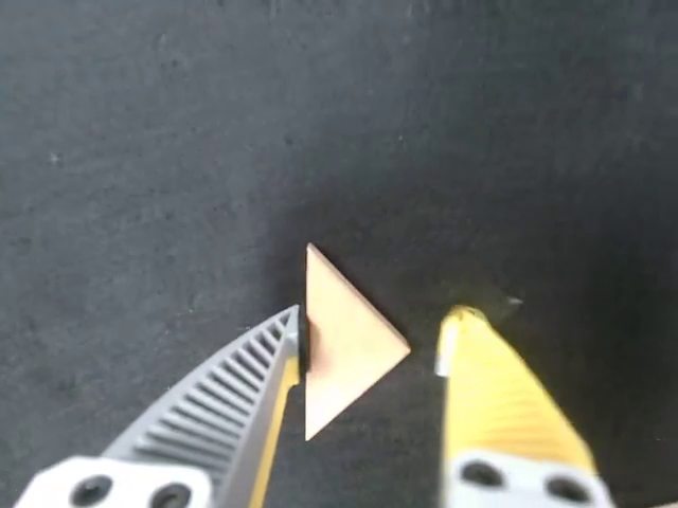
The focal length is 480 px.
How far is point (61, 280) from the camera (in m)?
0.11
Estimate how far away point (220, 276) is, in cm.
10.9
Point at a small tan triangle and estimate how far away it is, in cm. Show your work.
Location: (341, 345)
Opposite edges: (310, 341), (407, 342)
Apparent size = √((407 − 310)² + (342 − 341)²) = 97 px
Physical size ≈ 2.3 cm
Distance = focal length × physical size ÷ apparent size = 480 × 2.3 ÷ 97 = 11.4 cm
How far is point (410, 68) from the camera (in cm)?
9.5
